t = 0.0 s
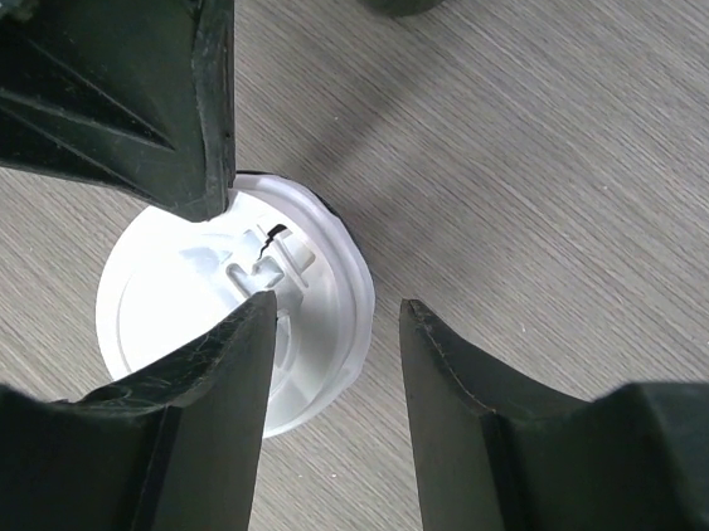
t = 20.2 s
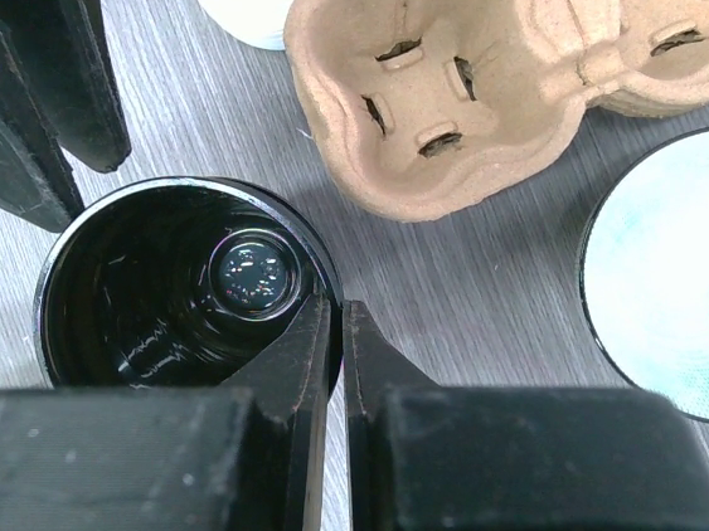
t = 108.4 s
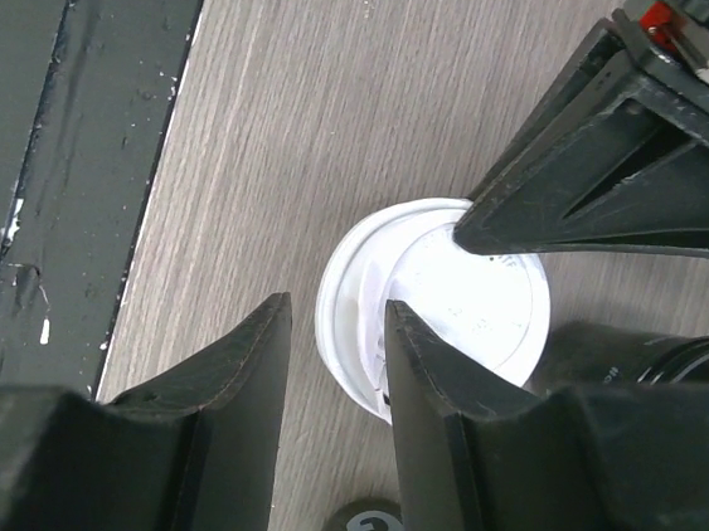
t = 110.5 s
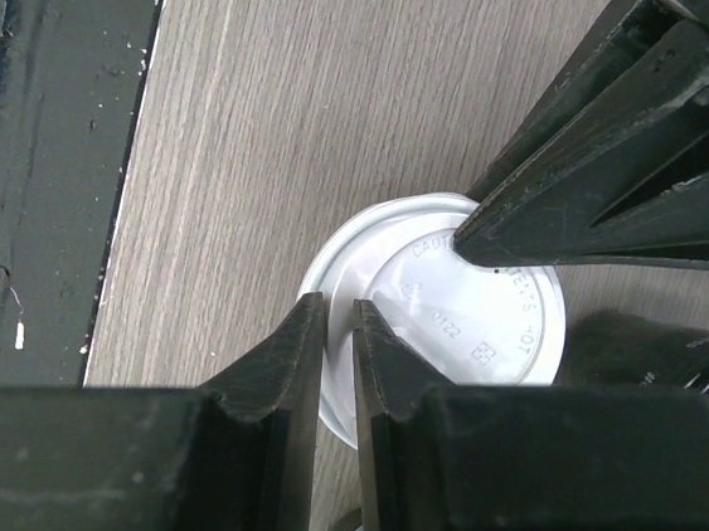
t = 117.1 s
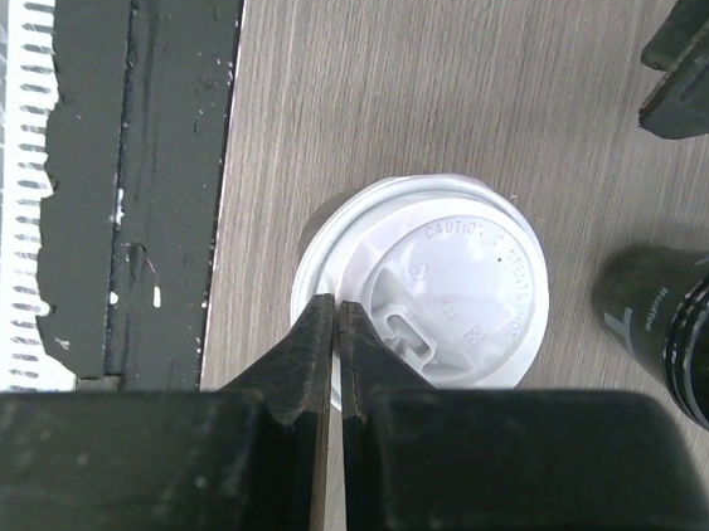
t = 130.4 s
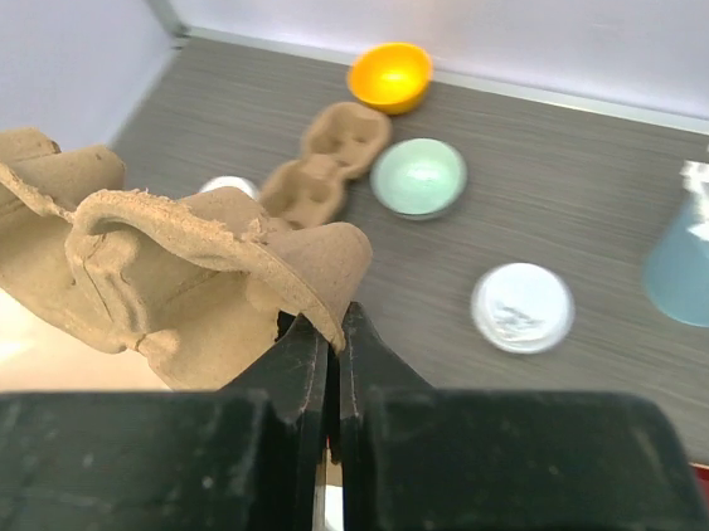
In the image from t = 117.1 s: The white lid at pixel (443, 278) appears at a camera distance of 15.8 cm.
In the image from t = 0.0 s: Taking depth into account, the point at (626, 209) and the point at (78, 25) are 24.8 cm apart.
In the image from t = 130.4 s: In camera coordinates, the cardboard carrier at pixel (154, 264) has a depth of 15.6 cm.
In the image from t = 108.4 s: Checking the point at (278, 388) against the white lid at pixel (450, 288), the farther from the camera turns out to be the white lid at pixel (450, 288).
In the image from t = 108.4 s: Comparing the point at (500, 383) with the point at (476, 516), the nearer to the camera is the point at (476, 516).
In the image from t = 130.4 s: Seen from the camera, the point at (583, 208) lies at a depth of 60.3 cm.
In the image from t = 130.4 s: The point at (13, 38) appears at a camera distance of 70.2 cm.
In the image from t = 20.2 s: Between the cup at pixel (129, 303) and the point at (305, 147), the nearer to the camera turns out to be the cup at pixel (129, 303).
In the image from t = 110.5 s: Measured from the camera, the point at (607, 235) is 13.3 cm away.
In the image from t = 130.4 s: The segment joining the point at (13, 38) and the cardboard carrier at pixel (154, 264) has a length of 77.9 cm.
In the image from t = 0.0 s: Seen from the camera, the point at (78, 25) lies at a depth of 8.2 cm.
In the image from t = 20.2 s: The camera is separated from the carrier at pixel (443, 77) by 22.3 cm.
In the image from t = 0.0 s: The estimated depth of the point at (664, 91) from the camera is 24.3 cm.
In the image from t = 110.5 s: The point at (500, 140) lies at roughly 24.9 cm from the camera.
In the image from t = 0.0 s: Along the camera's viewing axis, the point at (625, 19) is 24.3 cm out.
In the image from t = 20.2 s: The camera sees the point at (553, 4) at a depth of 18.1 cm.
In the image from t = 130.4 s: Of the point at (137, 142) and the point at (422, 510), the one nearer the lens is the point at (422, 510).
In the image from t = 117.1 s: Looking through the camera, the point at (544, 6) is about 27.8 cm away.
